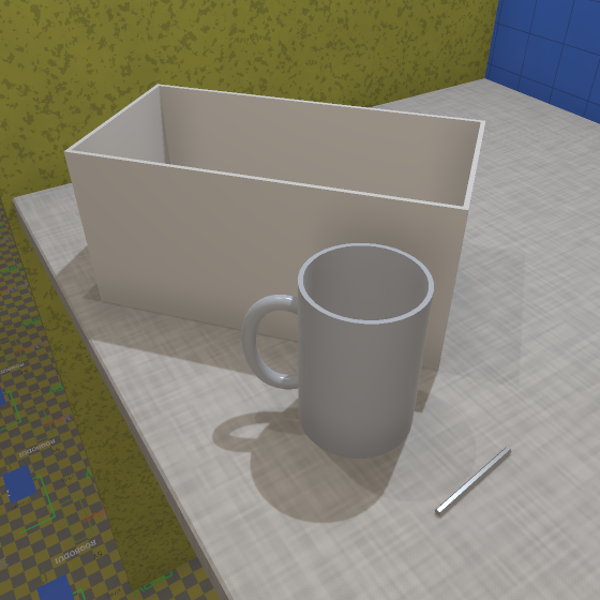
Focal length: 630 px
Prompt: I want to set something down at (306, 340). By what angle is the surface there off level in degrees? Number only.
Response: 90

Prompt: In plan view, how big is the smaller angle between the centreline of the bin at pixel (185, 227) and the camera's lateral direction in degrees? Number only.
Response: 17

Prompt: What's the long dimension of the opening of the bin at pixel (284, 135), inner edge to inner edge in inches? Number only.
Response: 11.0

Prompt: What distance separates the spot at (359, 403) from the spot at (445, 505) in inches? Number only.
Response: 3.1

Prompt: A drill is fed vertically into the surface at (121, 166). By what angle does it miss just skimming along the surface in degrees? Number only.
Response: 0

